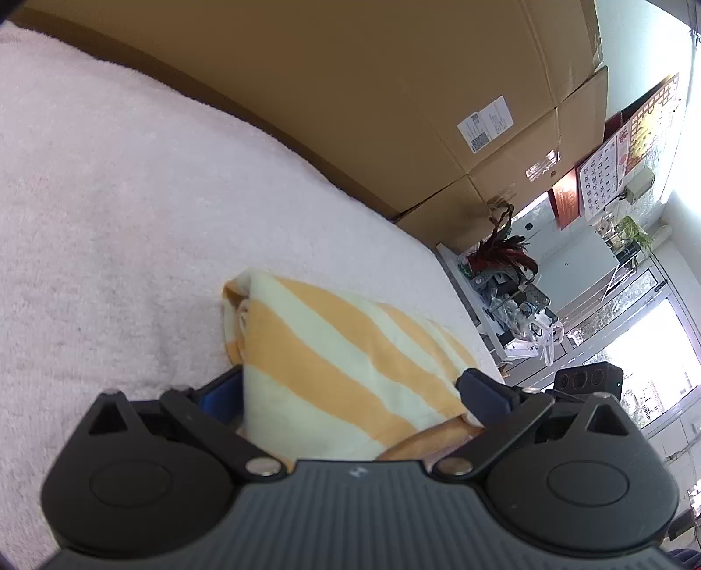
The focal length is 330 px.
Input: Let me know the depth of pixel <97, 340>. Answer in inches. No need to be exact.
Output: 4 in
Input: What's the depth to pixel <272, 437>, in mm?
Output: 98 mm
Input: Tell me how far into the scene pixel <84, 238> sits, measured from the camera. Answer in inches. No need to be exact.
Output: 5 in
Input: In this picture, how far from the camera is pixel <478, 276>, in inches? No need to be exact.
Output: 29 in
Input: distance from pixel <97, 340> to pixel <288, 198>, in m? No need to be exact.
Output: 0.24 m
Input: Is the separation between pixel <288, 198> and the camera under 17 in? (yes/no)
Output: yes
